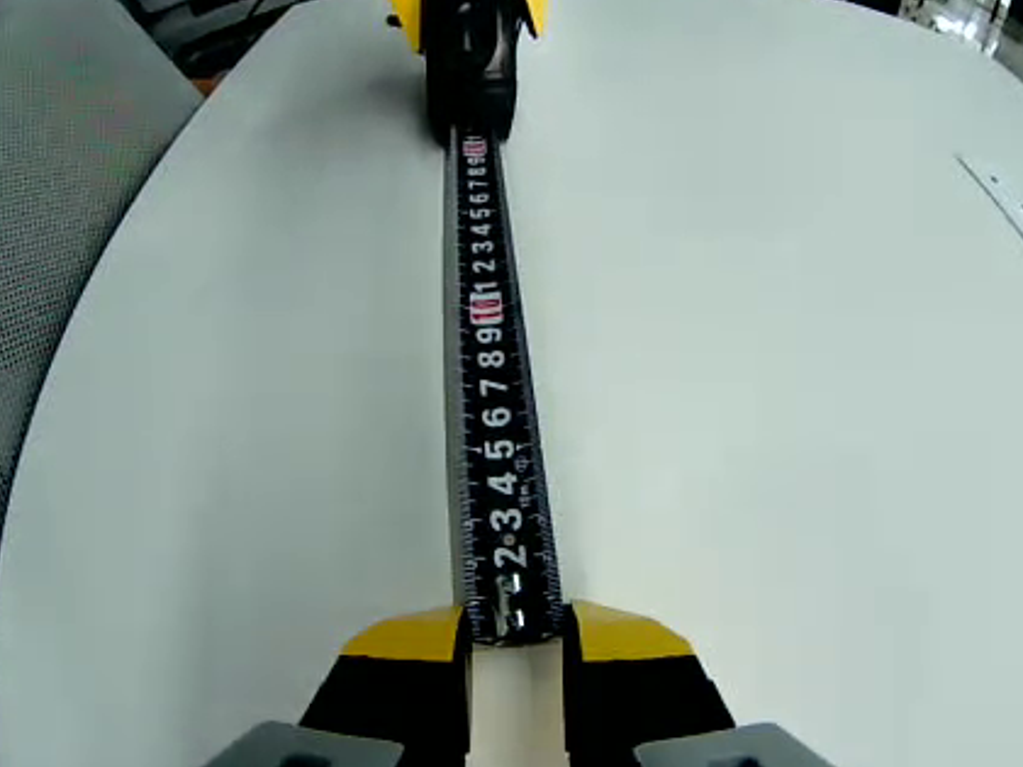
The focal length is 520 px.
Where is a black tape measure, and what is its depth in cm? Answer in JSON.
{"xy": [502, 500], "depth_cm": 12.5}
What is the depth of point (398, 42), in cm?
34.7
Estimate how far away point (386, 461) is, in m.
0.15
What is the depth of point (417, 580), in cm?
13.4
